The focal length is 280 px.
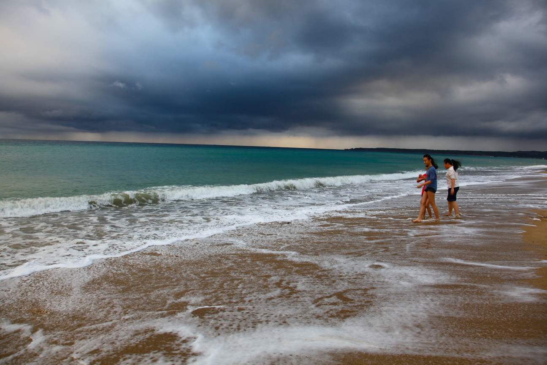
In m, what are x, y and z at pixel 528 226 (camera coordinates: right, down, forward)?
(7.01, 1.20, 7.74)

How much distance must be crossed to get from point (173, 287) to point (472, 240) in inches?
253

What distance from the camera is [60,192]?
14570 mm

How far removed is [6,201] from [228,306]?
11.7 metres

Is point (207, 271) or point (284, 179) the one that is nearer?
point (207, 271)

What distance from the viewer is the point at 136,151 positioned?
75625 mm

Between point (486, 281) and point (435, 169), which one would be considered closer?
point (486, 281)

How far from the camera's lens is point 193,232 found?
7.62 m

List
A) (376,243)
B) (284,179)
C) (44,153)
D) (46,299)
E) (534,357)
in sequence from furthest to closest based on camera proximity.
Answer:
(44,153) > (284,179) > (376,243) > (46,299) > (534,357)

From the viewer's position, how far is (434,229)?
7660 millimetres

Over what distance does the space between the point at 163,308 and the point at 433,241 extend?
19.0 feet

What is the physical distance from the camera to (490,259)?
16.6 feet

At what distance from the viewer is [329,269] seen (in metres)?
4.71

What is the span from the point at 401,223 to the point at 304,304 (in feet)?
20.3

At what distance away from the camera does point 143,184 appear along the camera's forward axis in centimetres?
1845

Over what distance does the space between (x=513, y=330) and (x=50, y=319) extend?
16.3 ft

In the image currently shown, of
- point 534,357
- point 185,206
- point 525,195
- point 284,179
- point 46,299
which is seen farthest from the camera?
point 284,179

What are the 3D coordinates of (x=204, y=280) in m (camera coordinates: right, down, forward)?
(-1.07, 1.51, 4.34)

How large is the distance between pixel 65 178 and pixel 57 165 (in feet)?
39.6

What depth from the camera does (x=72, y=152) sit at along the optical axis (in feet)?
189

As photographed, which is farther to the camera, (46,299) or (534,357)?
(46,299)

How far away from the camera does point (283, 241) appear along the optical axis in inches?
261

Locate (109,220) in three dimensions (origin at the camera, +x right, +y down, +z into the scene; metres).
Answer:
(-5.36, 1.25, 9.20)
